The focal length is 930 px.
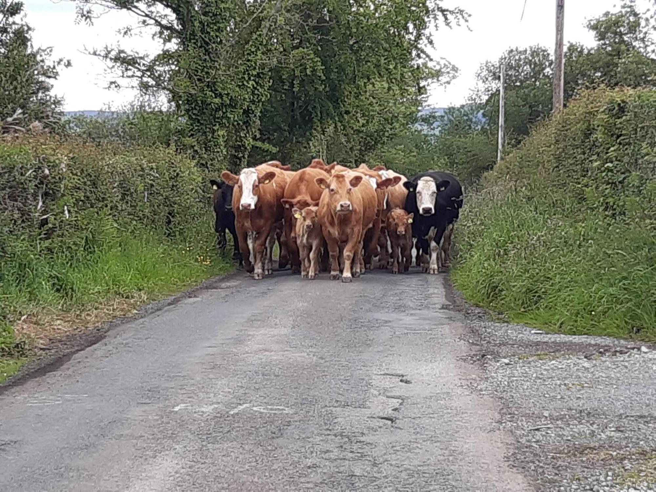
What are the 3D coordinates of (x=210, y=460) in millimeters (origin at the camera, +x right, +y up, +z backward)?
(-685, -1253, -5457)

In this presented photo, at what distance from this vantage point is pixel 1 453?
571 cm

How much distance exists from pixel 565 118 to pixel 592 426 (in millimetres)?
12045

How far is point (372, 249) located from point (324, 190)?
2560 mm

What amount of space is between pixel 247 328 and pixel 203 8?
14.6 meters

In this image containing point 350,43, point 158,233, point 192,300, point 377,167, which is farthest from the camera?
point 350,43

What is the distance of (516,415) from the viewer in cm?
642

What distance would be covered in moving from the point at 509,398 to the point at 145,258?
940cm

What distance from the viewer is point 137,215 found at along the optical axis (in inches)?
661

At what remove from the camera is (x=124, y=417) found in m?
6.51

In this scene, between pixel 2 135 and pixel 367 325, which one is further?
pixel 2 135

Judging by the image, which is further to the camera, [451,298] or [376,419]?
[451,298]

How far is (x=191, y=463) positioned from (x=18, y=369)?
342cm

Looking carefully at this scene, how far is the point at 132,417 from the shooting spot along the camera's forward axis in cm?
650

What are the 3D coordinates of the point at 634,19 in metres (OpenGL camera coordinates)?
(15.49, 11.44, -47.28)

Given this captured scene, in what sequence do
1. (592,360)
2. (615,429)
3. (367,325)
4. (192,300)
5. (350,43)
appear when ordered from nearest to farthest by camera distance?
(615,429) < (592,360) < (367,325) < (192,300) < (350,43)

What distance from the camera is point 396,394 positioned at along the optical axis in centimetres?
709

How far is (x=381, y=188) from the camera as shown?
62.8 feet

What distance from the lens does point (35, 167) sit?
12406mm

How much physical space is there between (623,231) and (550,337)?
2.23 metres

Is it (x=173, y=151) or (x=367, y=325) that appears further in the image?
(x=173, y=151)

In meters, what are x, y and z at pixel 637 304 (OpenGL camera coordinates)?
(3.26, -0.61, -9.86)

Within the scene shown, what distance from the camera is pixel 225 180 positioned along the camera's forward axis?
1919cm
